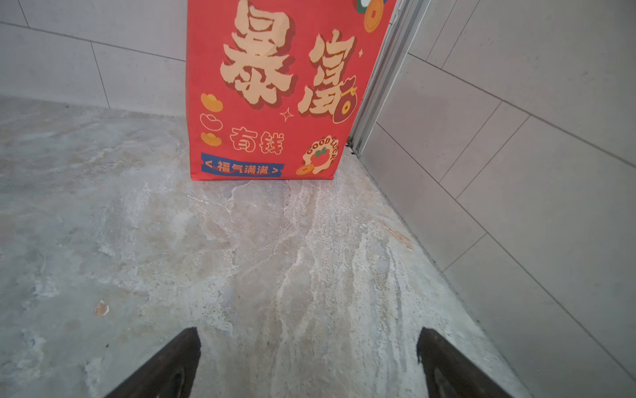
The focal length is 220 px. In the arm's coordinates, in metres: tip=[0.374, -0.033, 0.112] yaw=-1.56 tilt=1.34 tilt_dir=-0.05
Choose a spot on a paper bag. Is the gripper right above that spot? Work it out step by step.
Paper bag: at (272, 90)
Spot straight below the gripper: below the picture
Gap right in the picture ≈ -0.043 m
Gap up in the picture ≈ 0.219 m
Picture right, in the arm's axes = (cos(yaw), sin(yaw)) = (cos(-1.56), sin(-1.56)) = (0.011, -1.000)
Picture up, in the arm's axes = (-sin(yaw), cos(yaw)) = (1.000, 0.011)
Move = gap right · picture right + gap up · picture up = -0.043 · (0.011, -1.000) + 0.219 · (1.000, 0.011) = (0.219, 0.045) m
Goal = tip + move = (0.374, -0.033) + (0.219, 0.045) = (0.593, 0.012) m
Length of the move = √(0.219² + 0.045²) = 0.224 m
Lined up (within 0.02 m)? 0.224 ≥ 0.02, so no
